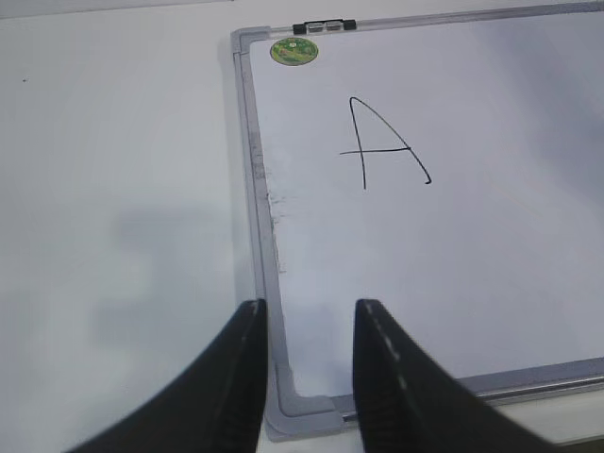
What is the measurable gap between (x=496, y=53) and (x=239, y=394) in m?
0.57

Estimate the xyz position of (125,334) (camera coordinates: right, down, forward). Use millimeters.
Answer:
(-125, 88, 333)

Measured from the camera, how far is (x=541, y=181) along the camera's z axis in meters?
0.42

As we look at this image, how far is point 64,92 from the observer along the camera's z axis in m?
0.51

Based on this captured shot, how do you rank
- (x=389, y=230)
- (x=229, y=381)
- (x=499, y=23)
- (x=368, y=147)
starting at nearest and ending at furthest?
(x=229, y=381)
(x=389, y=230)
(x=368, y=147)
(x=499, y=23)

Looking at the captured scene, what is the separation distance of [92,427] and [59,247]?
150mm

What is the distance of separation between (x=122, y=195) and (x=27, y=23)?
1.128 ft

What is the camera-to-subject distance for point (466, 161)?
1.443 feet

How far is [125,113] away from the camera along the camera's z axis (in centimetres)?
48.4

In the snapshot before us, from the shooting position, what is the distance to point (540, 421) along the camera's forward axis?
0.30 metres

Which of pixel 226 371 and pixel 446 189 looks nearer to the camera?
pixel 226 371

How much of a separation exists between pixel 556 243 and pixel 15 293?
426 millimetres

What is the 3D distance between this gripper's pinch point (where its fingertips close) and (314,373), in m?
0.21

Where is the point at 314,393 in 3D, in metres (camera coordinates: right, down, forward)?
(0.008, 0.120, 0.307)

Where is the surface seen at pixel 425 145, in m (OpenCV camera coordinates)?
(0.120, -0.064, 0.453)

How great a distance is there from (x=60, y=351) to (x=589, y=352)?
367mm

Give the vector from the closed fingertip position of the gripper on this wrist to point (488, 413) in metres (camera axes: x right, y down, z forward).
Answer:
(0.025, -0.005, -0.049)

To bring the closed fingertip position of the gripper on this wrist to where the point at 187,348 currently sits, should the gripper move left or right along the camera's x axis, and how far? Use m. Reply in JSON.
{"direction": "left", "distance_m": 0.083}

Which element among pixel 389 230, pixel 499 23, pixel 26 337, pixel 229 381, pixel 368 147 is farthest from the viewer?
pixel 499 23

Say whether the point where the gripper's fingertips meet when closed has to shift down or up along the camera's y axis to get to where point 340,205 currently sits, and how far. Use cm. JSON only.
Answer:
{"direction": "up", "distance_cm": 4.0}

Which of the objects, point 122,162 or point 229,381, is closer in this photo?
point 229,381

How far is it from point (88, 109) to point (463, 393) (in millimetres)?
500

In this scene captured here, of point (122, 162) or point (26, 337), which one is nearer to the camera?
point (26, 337)

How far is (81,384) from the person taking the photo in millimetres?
311

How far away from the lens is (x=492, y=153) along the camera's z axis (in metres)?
0.45

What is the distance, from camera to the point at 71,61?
541mm

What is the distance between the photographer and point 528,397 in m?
0.31
